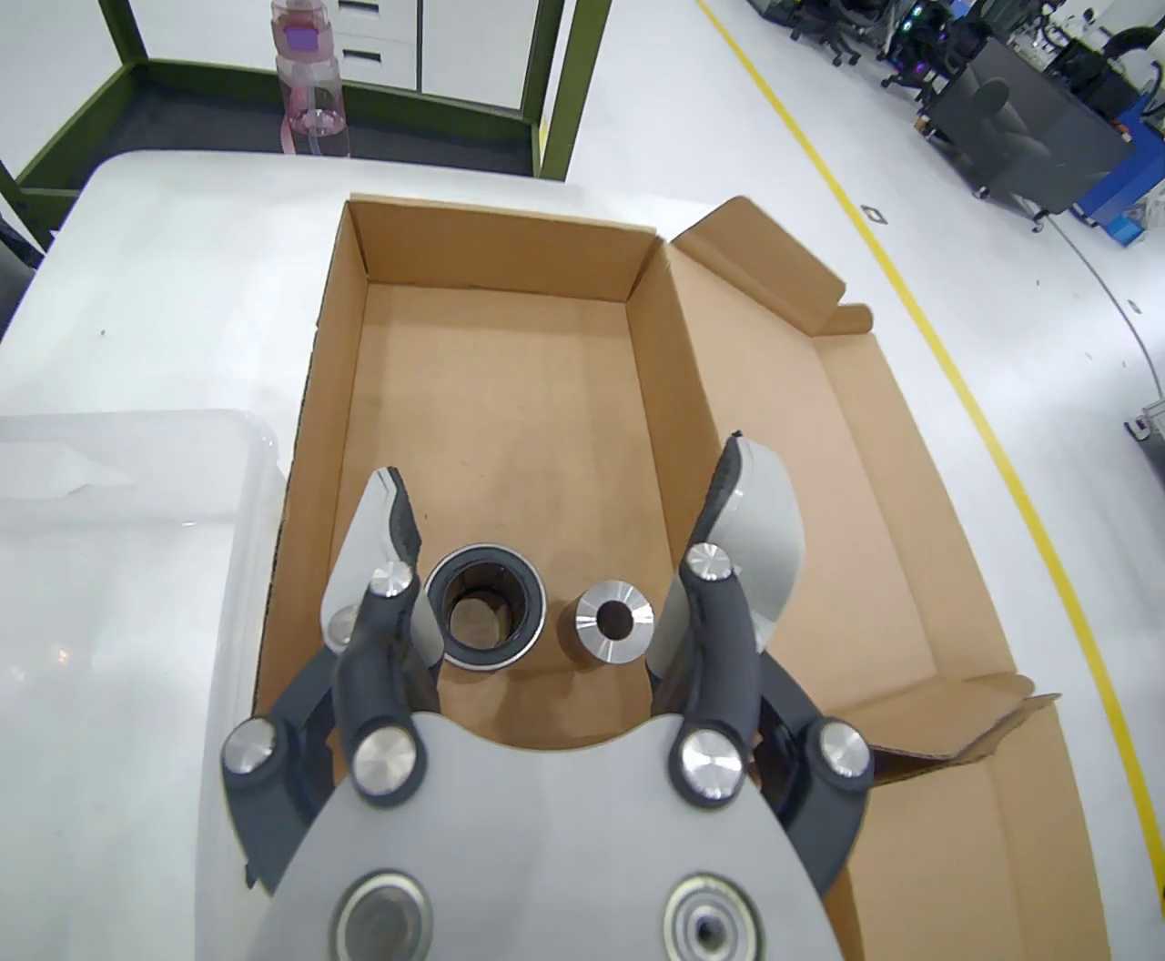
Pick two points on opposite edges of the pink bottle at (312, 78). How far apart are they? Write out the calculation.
Actual span ≈ 7.8 cm
Edge pixels: (278, 81), (340, 76)
Span in the image = √((340 − 278)² + (81 − 76)²) = 62 px
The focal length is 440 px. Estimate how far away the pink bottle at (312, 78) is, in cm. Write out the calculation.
Depth = focal length × actual span / span in the image = 440 × 7.8 / 62 = 55.4 cm
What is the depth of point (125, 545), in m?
0.225
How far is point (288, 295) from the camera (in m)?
0.314
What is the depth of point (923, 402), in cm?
133.9
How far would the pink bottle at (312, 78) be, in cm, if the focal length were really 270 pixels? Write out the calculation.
Depth = focal length × actual span / span in the image = 270 × 7.8 / 62 = 34.0 cm
